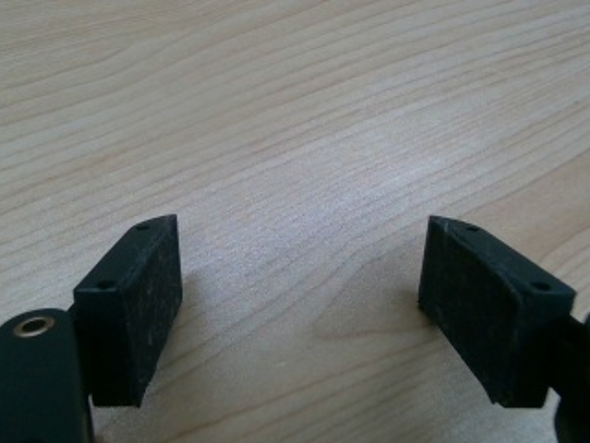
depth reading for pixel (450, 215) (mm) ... 125
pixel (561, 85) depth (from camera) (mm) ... 158
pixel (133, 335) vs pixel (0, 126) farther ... pixel (0, 126)
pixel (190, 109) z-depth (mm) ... 140
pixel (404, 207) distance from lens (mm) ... 126
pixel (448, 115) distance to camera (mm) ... 147
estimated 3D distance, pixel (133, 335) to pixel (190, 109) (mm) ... 95
